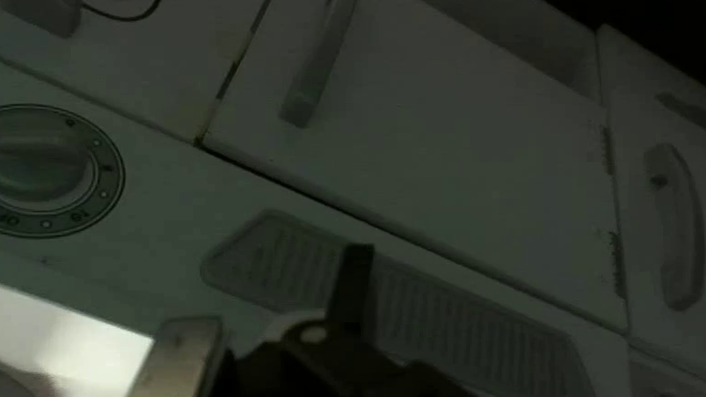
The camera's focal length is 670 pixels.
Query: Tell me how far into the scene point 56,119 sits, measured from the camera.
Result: 0.267 meters
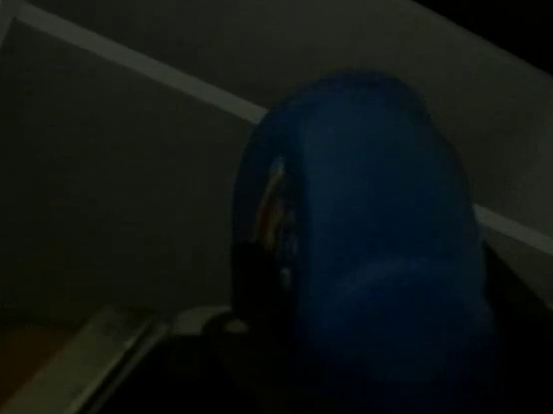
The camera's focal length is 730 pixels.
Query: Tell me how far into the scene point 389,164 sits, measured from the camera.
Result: 0.144 meters
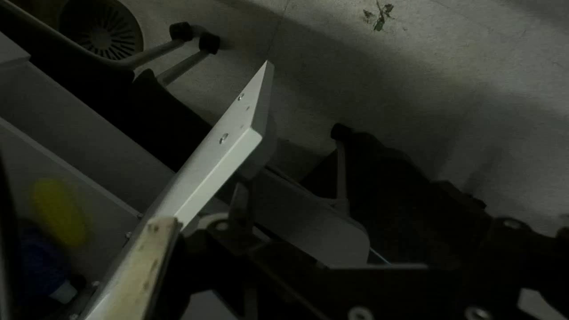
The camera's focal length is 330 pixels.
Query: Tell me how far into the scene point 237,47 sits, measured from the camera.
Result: 0.902 meters
